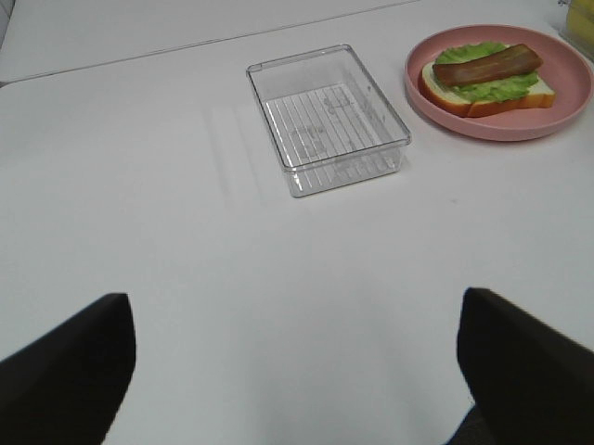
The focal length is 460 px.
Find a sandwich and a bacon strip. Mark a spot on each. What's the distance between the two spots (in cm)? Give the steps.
Sandwich: pixel (487, 78), depth ≈ 53.4 cm
Bacon strip: pixel (516, 59), depth ≈ 54.4 cm
Gap in the image plane ≈ 4.5 cm
Depth gap = 54.4 - 53.4 = 1.0 cm
Distance = sqrt(gap in the image plane^2 + depth gap^2) = sqrt(4.5^2 + 1.0^2) = 4.6 cm
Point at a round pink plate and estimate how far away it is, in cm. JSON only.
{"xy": [563, 69], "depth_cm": 55.9}
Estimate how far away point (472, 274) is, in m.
0.40
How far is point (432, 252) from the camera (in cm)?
42.1
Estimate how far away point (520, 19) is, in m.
0.67
